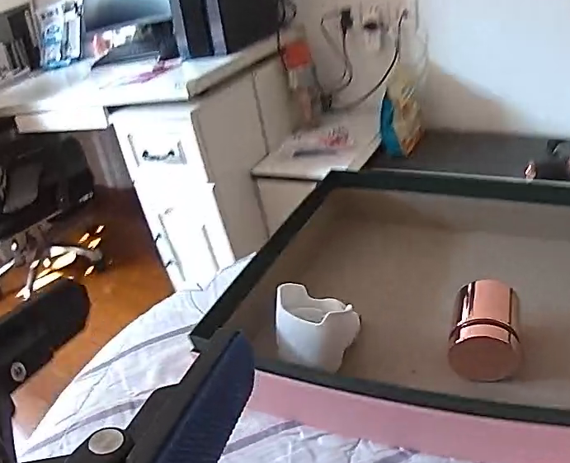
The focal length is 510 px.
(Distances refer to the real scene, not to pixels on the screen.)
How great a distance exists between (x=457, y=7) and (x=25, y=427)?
175.1cm

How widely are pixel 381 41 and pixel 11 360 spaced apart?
4.662ft

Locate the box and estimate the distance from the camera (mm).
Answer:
(434, 421), 254 mm

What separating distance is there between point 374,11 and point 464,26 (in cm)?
26.8

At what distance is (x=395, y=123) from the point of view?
51.10 inches

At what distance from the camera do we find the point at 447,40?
129.3 centimetres

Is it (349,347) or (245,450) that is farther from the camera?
(349,347)

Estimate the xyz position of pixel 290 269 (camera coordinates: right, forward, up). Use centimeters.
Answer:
(0.4, 42.7, -3.2)

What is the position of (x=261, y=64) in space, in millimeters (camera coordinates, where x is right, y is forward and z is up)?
(-80, 1349, 450)

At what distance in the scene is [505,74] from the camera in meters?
1.258

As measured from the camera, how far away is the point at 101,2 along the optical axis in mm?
1641

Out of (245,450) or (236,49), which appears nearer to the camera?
(245,450)

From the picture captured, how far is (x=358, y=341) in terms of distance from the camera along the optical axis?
1.190 feet

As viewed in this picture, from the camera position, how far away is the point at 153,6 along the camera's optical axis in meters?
1.537

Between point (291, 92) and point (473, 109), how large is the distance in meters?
0.537

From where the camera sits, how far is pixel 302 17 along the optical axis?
1477mm

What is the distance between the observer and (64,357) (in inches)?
61.58

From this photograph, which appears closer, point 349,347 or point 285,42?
point 349,347
